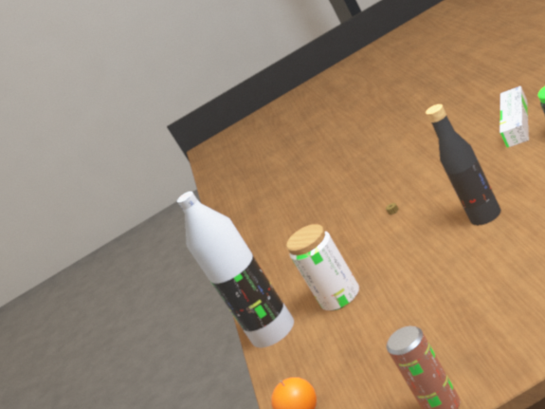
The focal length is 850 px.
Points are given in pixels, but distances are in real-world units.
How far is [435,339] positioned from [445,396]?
0.594ft

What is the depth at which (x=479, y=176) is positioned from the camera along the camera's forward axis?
146.7 cm

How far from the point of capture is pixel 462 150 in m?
1.446

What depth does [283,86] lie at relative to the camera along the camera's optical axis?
108.04 inches

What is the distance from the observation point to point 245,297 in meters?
1.489

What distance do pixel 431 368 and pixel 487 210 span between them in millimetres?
462

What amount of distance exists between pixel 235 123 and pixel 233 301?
1329 mm

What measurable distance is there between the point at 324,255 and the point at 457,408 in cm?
40.7

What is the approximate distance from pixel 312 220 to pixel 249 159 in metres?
0.574

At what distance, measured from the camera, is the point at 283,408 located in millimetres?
1274

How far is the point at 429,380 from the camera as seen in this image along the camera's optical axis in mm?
1115

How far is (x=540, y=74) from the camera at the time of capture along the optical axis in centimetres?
190.1

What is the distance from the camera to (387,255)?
5.199 ft

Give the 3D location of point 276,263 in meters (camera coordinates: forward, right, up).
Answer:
(1.789, 0.008, -0.124)

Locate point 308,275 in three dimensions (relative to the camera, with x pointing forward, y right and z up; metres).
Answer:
(1.486, 0.063, -0.125)

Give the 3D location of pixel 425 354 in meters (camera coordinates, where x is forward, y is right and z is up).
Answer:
(1.104, 0.200, -0.196)

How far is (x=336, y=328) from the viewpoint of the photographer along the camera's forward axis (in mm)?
1469
